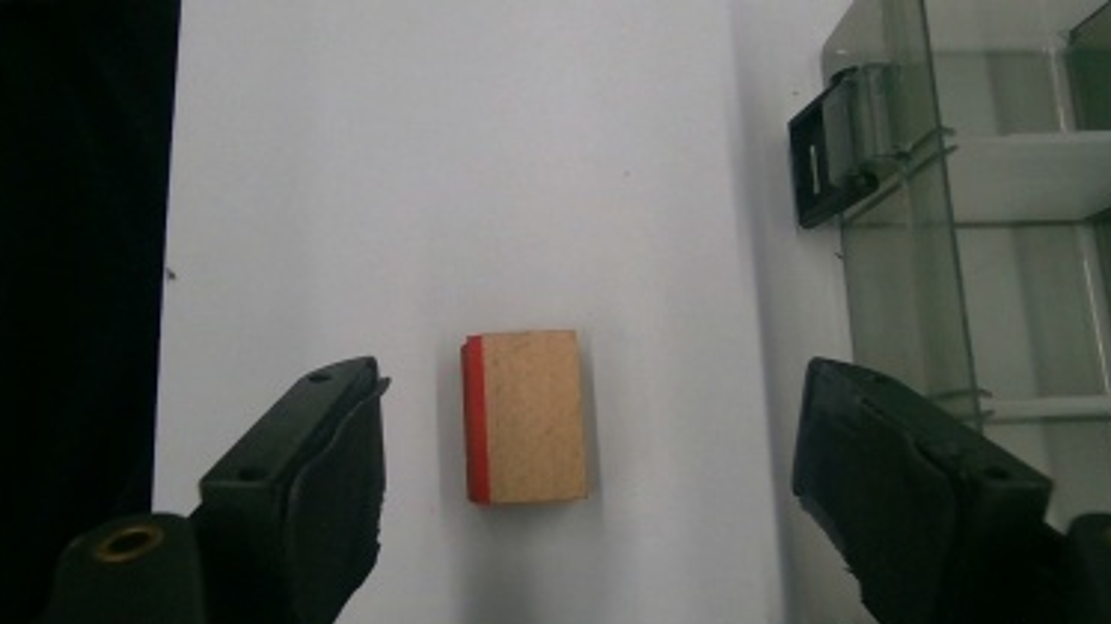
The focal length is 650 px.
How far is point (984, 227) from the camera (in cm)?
15.8
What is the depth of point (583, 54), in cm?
16.4
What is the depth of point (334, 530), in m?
0.075
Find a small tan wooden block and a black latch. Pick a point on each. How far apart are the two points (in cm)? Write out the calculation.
Small tan wooden block: at (530, 414), depth ≈ 13.5 cm
Black latch: at (839, 141), depth ≈ 13.6 cm
Gap across the image ≈ 8.7 cm
Depth gap = 13.6 - 13.5 = 0.1 cm
Distance = √(gap across the image² + depth gap²) = √(8.7² + 0.1²) = 8.7 cm
